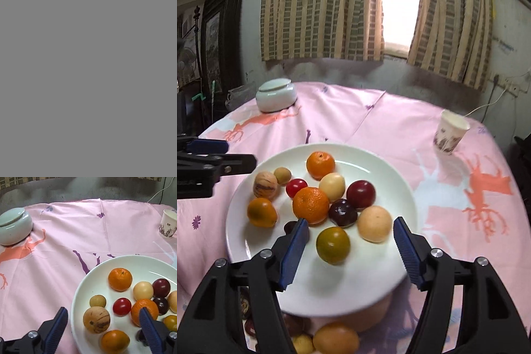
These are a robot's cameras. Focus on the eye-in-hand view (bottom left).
Can I get the width of the striped tan melon at (96, 319) (mm)?

40 mm.

Compute the norm of the vector from the pink patterned cloth at (28, 278) to the green-yellow fruit at (174, 324). In mm, please.

299 mm.

Which lies at a shorter distance from the camera: the paper cup at (169, 227) or the pink patterned cloth at (28, 278)?

The pink patterned cloth.

If I drew a straight line from the striped tan melon at (96, 319) to the paper cup at (169, 227), how long would it be (mm)?

350 mm.

The striped tan melon at (96, 319) is how far from the camera (mm)?

177 mm.

